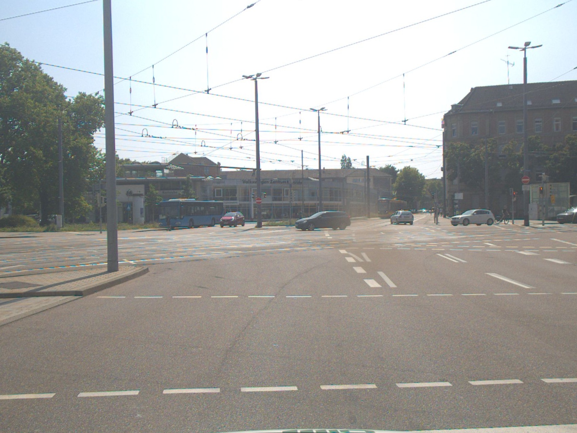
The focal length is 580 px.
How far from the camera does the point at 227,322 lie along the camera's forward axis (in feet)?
27.1

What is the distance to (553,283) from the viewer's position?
13.1 metres

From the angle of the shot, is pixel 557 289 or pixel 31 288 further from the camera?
pixel 557 289

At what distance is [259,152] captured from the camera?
55.6 meters

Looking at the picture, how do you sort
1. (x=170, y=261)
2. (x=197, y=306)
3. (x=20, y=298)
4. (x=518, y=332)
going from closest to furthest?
(x=518, y=332) < (x=197, y=306) < (x=20, y=298) < (x=170, y=261)

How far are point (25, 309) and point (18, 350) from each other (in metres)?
2.86

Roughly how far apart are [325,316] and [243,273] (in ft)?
21.3

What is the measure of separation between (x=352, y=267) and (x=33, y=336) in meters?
10.4

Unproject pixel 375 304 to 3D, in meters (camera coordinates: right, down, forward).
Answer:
(1.53, 1.46, 10.18)

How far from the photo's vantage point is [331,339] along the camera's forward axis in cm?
708

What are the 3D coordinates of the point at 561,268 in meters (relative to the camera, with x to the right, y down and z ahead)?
(7.73, 1.41, 16.38)

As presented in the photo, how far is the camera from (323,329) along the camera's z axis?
308 inches

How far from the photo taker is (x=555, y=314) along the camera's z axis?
9.07 metres

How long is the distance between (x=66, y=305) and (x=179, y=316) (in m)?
2.29

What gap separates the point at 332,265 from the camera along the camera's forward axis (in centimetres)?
1717

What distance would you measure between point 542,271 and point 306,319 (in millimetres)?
9551

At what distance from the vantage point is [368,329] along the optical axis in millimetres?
7793

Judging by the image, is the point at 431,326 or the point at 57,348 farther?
the point at 431,326

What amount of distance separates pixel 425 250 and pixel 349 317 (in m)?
14.5

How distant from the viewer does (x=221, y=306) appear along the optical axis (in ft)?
32.3

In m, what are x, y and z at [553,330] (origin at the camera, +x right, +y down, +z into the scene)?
(3.53, 1.45, 7.72)

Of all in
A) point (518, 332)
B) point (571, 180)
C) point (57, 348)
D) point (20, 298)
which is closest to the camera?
point (57, 348)

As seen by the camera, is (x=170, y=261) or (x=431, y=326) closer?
(x=431, y=326)
